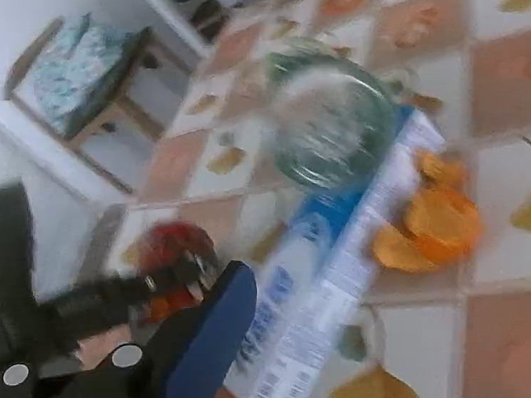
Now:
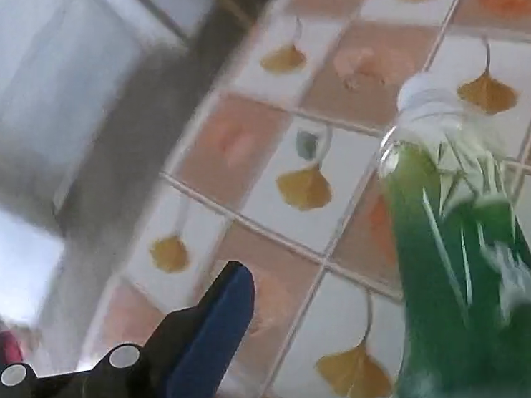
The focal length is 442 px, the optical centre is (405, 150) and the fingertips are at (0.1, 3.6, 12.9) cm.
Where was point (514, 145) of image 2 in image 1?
[356, 70]
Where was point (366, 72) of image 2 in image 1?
[256, 84]
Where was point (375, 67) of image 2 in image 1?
[262, 79]
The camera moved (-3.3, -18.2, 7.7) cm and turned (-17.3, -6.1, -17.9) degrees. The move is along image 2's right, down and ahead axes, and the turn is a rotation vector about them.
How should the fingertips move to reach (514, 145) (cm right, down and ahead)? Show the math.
Same point in image 1: (356, 70)
Lens distortion: small
Without the rotation = (356, 70) rotated by (17.3, 6.1, 17.9) degrees = (452, -83)
Parallax in y = -83 − 145 = -228 px
Pixels from centre = -83 − 150 = -233 px
Depth = (focal length × move down − pixels from centre × move ahead) / parallax = (442 × (-18.2) − (-233) × 7.7) / (-228) = (-8044.4 − (-1794.1)) / (-228) = -6250.3 / (-228) = 27.4 cm
Right of the camera = (x − centre x) × depth / focal length = (514 − 405) × 27.4 / 442 = 6.8 cm
Down from the camera = (y − centre y) × depth / focal length = (145 − 150) × 27.4 / 442 = -0.3 cm
Offset = (right, down, depth) − fingertips = (6.8, -0.3, 27.4) − (0.1, 3.6, 12.9) = (6.7, -3.9, 14.5) cm
Is that point where the fingertips would close? no
